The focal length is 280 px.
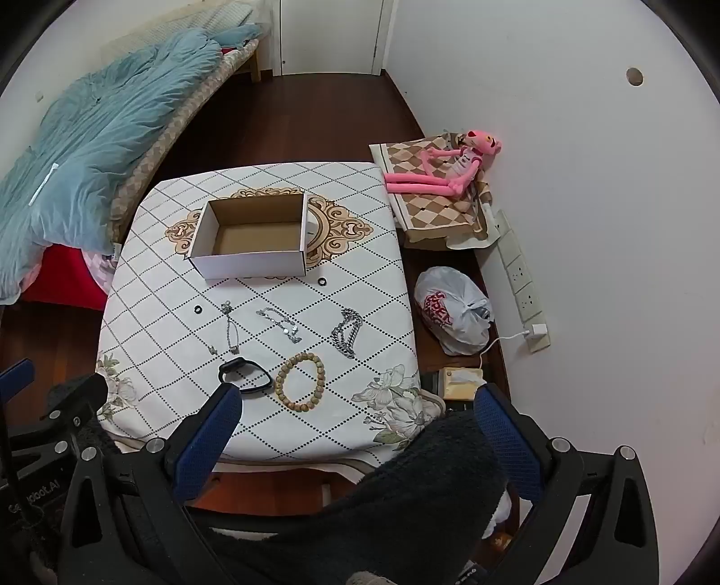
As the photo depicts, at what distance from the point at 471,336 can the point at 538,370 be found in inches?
9.04

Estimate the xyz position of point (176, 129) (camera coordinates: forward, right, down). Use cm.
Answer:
(67.2, -63.9, -62.0)

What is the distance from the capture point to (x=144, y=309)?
1.254ft

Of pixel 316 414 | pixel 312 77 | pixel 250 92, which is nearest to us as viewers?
pixel 316 414

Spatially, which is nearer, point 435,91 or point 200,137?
point 435,91

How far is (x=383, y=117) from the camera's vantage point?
145.5 centimetres

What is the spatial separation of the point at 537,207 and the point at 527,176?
97 millimetres

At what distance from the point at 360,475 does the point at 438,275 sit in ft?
2.183

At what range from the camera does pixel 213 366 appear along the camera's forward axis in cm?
36.3

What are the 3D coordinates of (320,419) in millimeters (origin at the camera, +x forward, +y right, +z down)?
(352, -51, 153)

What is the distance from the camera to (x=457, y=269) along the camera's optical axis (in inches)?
37.60

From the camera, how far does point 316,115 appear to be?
4.606ft

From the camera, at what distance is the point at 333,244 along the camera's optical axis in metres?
0.468

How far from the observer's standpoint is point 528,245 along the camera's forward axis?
0.651m

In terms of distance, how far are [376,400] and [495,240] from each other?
26.47 inches

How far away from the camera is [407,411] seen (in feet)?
1.200

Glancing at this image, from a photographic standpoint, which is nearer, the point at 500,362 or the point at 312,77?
the point at 500,362
